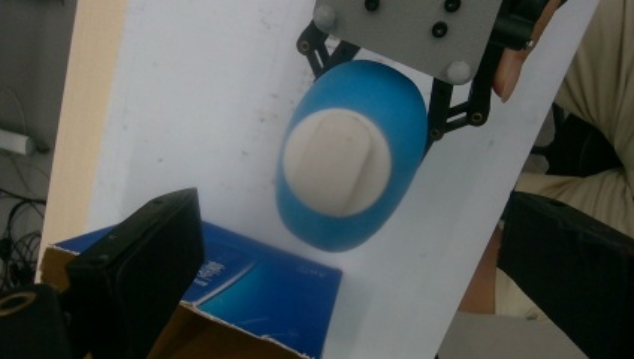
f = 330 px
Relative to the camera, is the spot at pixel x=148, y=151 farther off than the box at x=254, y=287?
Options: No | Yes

Yes

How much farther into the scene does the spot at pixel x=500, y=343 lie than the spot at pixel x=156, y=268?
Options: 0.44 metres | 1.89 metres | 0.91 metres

0.91 metres

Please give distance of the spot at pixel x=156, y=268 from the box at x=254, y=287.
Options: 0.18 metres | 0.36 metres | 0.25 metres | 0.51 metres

0.25 metres

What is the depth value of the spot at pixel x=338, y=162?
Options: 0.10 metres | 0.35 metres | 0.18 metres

0.10 metres

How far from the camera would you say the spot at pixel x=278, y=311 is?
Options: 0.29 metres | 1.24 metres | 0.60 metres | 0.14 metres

0.29 metres

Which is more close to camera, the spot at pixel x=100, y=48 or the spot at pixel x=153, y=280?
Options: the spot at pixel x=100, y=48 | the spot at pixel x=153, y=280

the spot at pixel x=153, y=280

